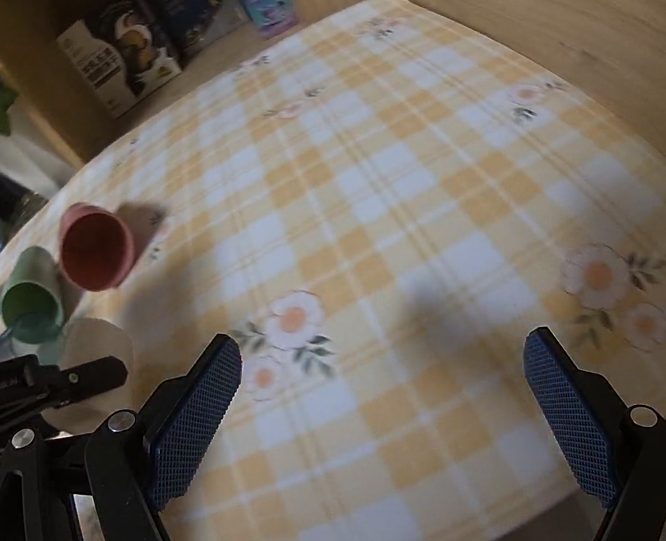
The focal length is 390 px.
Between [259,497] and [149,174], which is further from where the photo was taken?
[149,174]

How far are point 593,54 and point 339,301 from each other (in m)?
0.249

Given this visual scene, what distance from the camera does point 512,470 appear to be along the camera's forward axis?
146mm

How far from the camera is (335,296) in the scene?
23.1 centimetres

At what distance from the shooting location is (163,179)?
392mm

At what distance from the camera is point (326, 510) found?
16.8cm

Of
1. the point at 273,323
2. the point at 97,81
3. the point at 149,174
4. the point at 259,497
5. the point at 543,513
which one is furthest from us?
the point at 97,81

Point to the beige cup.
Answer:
(96, 342)

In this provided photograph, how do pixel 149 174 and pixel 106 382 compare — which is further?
pixel 149 174

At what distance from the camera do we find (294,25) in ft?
1.853

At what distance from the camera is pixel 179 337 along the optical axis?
26.2cm

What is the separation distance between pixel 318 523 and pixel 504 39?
1.334 feet

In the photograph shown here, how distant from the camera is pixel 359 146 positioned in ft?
0.965

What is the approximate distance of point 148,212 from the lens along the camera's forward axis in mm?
367

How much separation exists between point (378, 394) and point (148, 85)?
73.6cm

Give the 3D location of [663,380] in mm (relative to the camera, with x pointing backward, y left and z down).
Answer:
(-132, -153, 57)

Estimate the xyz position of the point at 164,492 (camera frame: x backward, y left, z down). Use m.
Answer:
(-0.070, 0.038, 0.048)

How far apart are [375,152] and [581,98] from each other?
0.558ft
